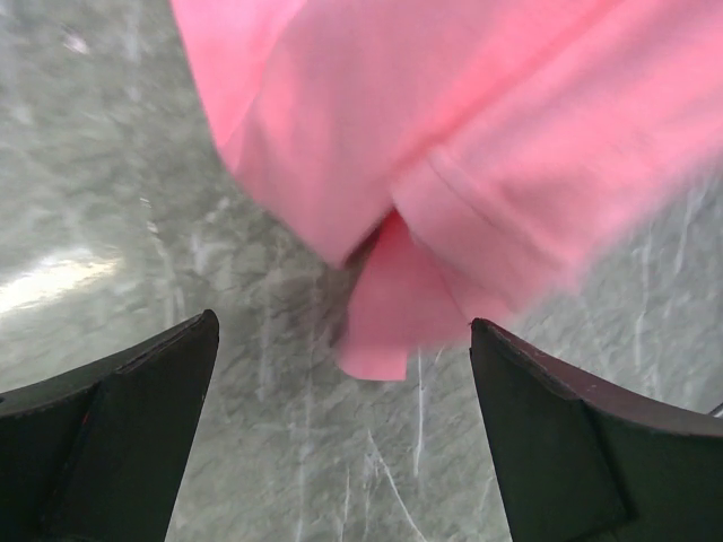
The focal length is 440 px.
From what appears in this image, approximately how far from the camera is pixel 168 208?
24.5 centimetres

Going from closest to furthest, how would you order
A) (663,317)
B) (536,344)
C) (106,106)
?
(106,106) → (536,344) → (663,317)

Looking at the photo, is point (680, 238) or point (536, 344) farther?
point (680, 238)

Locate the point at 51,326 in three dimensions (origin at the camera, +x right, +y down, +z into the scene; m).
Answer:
(-0.157, 0.027, 0.222)

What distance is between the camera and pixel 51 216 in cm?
22.4

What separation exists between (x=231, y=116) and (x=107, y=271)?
11.0 centimetres

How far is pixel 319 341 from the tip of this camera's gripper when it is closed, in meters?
0.129

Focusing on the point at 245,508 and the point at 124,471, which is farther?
the point at 245,508

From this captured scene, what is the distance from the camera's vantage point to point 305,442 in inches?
10.58

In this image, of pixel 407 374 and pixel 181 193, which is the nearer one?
pixel 181 193

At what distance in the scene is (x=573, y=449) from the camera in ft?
0.255

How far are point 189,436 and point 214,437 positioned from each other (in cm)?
13.5

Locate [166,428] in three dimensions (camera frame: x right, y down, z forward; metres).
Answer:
(-0.049, 0.040, 0.112)

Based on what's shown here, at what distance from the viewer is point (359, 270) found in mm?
287

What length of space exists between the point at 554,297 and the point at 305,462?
0.224 metres

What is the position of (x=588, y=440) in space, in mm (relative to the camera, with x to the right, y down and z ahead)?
(38, 28, 73)

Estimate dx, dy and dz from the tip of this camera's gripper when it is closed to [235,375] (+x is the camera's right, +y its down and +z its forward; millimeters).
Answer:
(-66, 41, 106)

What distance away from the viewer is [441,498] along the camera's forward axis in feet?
0.992

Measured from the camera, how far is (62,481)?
74 mm

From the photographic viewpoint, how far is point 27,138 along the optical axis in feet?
0.727

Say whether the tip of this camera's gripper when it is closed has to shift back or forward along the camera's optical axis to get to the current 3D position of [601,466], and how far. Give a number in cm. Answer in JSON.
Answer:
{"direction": "back", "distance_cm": 8.1}

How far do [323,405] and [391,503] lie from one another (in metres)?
0.082

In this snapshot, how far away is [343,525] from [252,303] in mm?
151

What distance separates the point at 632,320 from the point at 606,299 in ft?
0.118

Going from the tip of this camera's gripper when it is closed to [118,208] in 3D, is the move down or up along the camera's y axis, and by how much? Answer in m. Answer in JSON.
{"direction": "up", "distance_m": 0.053}

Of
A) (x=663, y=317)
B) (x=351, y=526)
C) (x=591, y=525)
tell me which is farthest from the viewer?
(x=663, y=317)

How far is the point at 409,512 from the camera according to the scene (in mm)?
293
